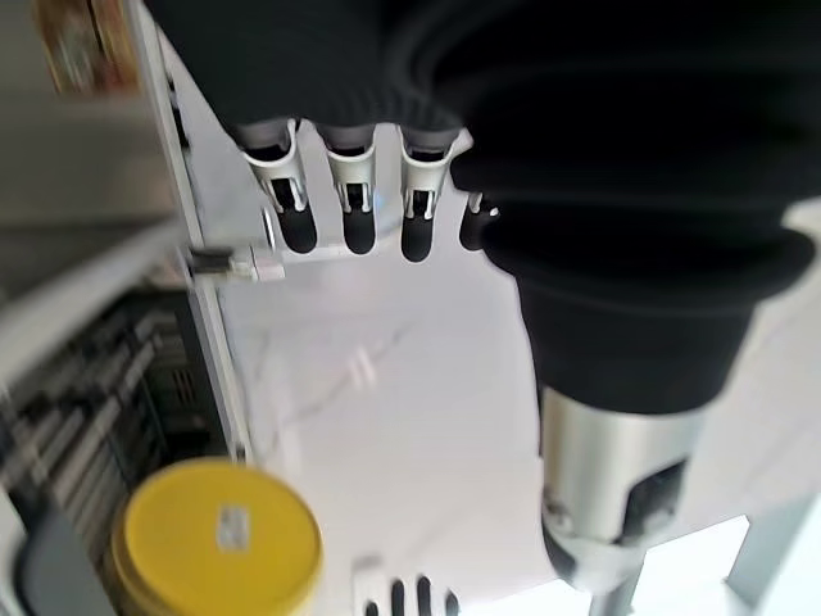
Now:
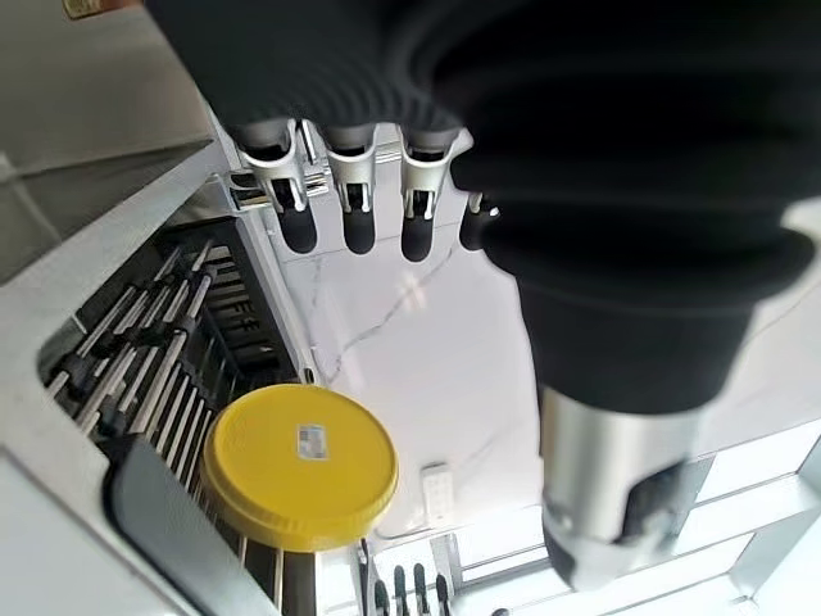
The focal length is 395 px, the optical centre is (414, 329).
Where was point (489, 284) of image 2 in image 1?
[434, 368]
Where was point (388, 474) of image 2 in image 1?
[311, 565]
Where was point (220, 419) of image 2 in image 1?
[134, 495]
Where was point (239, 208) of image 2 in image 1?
[193, 279]
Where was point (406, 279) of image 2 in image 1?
[357, 354]
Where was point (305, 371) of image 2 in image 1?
[237, 446]
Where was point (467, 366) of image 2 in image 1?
[409, 449]
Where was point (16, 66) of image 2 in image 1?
out of view
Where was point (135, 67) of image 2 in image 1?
[115, 145]
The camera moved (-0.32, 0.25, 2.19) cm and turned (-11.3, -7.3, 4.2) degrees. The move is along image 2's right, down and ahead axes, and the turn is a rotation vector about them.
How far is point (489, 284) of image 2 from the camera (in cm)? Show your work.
Match in image 1: (434, 368)
Lens distortion: small
With the camera's turn undone = (434, 368) rotated by (11.3, 7.3, -4.2) degrees = (485, 286)
Parallax in x = 485 - 489 = -4 px, too small to triangulate
Depth ~ 70.8 cm
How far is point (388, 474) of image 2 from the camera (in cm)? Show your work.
Match in image 1: (311, 565)
Lens distortion: small
With the camera's turn undone = (311, 565) rotated by (11.3, 7.3, -4.2) degrees = (383, 470)
Parallax in x = 383 - 388 = -5 px, too small to triangulate
Depth ~ 38.1 cm
